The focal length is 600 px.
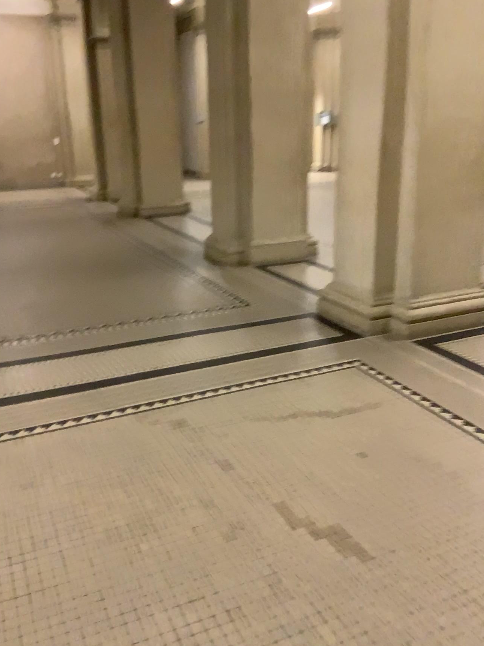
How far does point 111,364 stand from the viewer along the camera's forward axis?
154 inches

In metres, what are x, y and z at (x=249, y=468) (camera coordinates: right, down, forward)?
(0.03, 0.66, 2.73)

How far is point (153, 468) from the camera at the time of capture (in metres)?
2.73

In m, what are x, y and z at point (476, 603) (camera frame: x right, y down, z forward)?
(0.75, 0.90, 1.97)

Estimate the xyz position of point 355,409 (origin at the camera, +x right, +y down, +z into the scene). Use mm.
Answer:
(615, 469, 3267)

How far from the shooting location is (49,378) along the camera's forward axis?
12.2ft

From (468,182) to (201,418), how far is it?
2.52 meters

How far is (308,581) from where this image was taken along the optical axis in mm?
2065

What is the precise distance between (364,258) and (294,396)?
1501 mm

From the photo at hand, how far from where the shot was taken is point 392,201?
4169mm

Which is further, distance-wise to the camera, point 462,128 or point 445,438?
point 462,128

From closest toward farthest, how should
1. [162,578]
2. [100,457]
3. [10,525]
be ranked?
1. [162,578]
2. [10,525]
3. [100,457]

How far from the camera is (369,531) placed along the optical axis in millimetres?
2304

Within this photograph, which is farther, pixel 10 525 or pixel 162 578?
pixel 10 525

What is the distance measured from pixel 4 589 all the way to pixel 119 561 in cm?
39

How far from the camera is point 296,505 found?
8.09 ft

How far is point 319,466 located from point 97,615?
118cm

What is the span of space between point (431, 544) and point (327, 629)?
57 cm

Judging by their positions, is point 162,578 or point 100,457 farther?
point 100,457

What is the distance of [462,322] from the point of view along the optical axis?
4.44 metres

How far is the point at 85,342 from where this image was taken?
431cm

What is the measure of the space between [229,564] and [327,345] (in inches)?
89.0

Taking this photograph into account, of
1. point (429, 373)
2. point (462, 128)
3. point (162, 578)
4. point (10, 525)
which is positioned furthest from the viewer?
point (462, 128)
